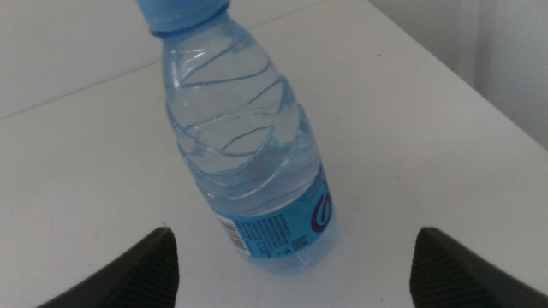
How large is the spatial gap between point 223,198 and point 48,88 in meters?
0.427

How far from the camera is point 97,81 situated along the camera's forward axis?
1.659 feet

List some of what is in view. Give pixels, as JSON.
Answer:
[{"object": "water bottle", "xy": [248, 154]}]

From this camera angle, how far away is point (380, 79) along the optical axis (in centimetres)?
34.0

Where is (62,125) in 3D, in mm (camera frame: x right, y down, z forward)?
(-240, -32, 442)

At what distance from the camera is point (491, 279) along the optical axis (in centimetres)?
8.5

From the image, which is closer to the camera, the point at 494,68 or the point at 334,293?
the point at 334,293

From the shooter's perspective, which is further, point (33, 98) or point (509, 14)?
point (33, 98)

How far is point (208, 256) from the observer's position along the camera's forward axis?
0.816 feet

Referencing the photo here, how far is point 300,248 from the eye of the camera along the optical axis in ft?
0.660

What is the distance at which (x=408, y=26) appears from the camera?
0.536 m

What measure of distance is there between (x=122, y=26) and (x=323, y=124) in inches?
11.70

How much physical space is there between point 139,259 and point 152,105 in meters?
0.353

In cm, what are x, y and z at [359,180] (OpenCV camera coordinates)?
(5.6, 1.7, 25.7)

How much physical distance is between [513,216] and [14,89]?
547 mm

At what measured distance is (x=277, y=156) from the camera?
166 mm

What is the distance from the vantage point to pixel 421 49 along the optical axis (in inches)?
14.05

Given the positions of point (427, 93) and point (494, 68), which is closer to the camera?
point (427, 93)
